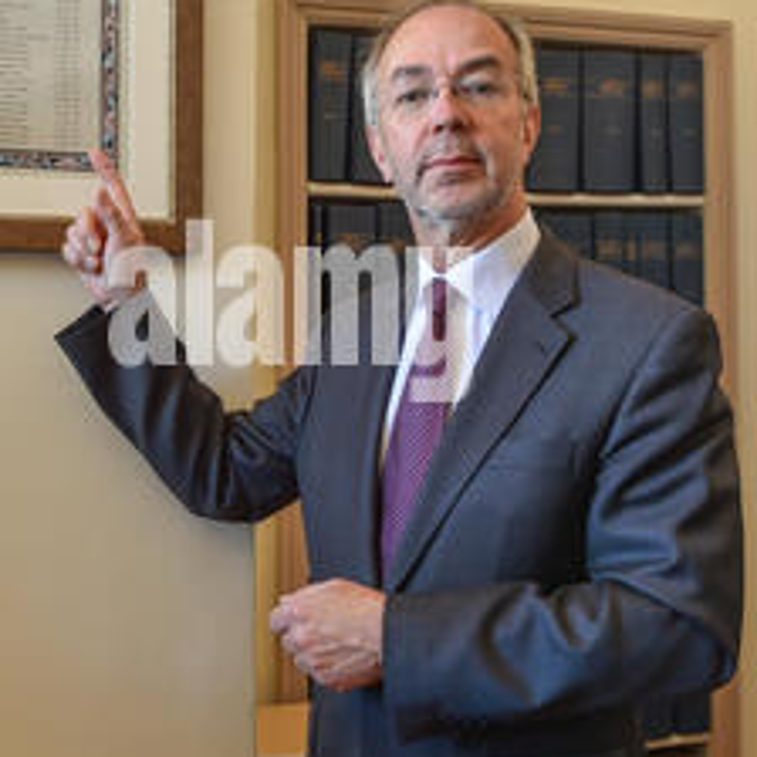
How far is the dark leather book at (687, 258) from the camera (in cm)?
202.1
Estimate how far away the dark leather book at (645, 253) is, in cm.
199.8
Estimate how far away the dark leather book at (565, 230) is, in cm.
195.5
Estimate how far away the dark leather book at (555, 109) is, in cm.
193.1
